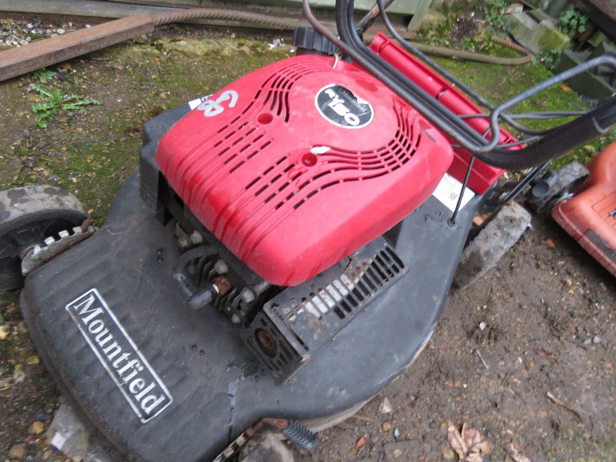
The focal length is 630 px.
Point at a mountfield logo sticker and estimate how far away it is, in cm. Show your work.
Location: (120, 355)
Edge pixels: (79, 297), (158, 413)
Size in the image = √((158 - 79)² + (413 - 297)²) = 140 px
True size ≈ 16.1 cm
Distance from the camera = focal length · true size / size in the image = 630 · 16.1 / 140 = 72.5 cm
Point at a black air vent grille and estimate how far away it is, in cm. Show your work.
Location: (320, 308)
Edge pixels: (258, 356), (393, 251)
Size in the image = √((393 - 258)² + (356 - 251)²) = 171 px
True size ≈ 18.5 cm
Distance from the camera = focal length · true size / size in the image = 630 · 18.5 / 171 = 68.2 cm
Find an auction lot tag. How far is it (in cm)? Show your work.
Location: (452, 192)
Edge pixels: (438, 185), (468, 201)
Size in the image = √((468 - 438)² + (201 - 185)²) = 34 px
True size ≈ 4.8 cm
Distance from the camera = focal length · true size / size in the image = 630 · 4.8 / 34 = 88.9 cm
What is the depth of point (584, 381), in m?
1.088
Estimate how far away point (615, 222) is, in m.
1.155
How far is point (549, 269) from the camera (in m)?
1.218
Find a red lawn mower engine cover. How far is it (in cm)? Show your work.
Location: (301, 163)
Edge pixels: (166, 178), (451, 151)
Size in the image = √((451 - 166)² + (178 - 151)²) = 286 px
True size ≈ 28.5 cm
Distance from the camera = focal length · true size / size in the image = 630 · 28.5 / 286 = 62.8 cm
